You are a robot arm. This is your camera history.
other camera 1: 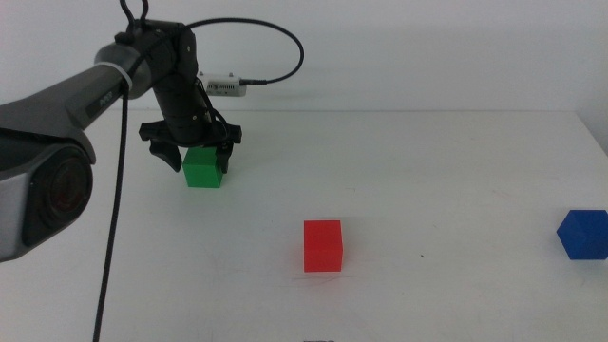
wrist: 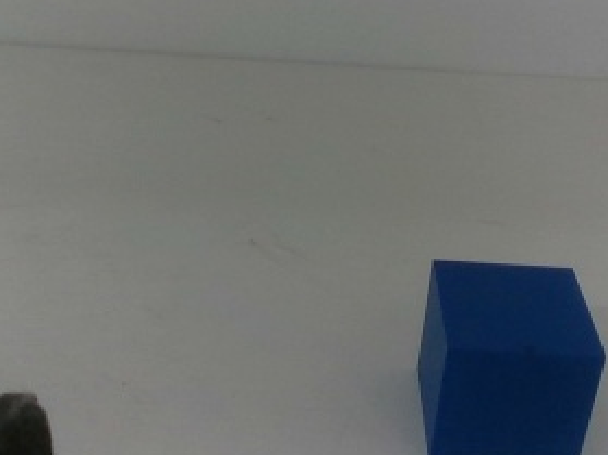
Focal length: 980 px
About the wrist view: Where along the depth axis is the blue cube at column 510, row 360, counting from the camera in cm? 31.6
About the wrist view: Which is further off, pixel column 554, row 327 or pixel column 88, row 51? pixel column 88, row 51
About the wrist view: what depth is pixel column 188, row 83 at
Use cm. 60.7
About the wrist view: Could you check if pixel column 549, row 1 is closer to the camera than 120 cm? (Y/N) Y
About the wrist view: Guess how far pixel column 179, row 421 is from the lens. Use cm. 35.5
